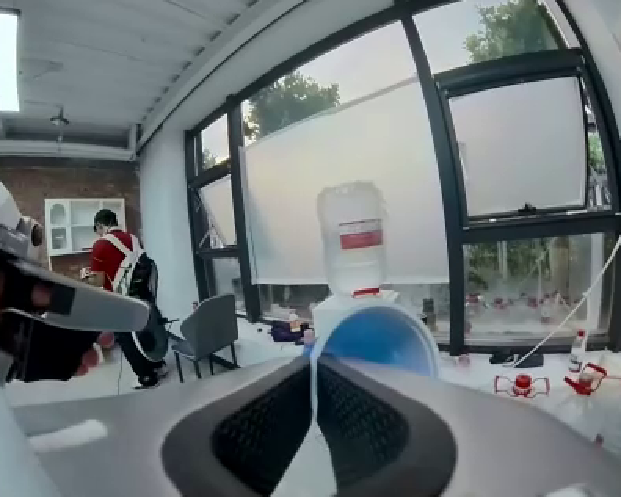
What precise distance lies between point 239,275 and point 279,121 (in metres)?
1.505

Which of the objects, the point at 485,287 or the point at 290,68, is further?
the point at 290,68

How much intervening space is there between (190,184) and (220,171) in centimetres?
61.0

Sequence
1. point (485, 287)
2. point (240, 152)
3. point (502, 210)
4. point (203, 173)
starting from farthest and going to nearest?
1. point (203, 173)
2. point (240, 152)
3. point (485, 287)
4. point (502, 210)

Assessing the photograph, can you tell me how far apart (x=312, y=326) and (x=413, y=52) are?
195.7 cm

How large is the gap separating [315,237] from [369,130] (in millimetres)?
818

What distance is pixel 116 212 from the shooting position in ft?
8.524

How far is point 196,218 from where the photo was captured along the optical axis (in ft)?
8.609

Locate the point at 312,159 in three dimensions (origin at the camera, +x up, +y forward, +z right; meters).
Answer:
(0.649, 1.647, 0.016)

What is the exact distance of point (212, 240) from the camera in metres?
2.540

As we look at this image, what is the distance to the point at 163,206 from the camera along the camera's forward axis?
8.102 ft

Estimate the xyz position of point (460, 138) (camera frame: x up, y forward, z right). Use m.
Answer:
(0.594, 1.084, 0.816)

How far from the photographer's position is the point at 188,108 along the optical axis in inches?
83.78

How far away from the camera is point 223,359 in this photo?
1989 mm

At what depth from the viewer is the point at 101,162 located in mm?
2472

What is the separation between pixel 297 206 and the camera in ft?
5.823

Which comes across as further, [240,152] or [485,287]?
[240,152]

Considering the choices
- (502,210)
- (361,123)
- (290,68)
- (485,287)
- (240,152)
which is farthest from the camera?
(240,152)

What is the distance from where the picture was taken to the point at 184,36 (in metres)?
1.433

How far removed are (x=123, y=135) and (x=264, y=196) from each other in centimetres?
261.2

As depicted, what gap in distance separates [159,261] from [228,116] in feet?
6.385

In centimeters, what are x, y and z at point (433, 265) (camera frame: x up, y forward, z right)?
(-10.2, 125.6, 70.1)

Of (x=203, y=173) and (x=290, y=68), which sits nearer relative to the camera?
(x=290, y=68)
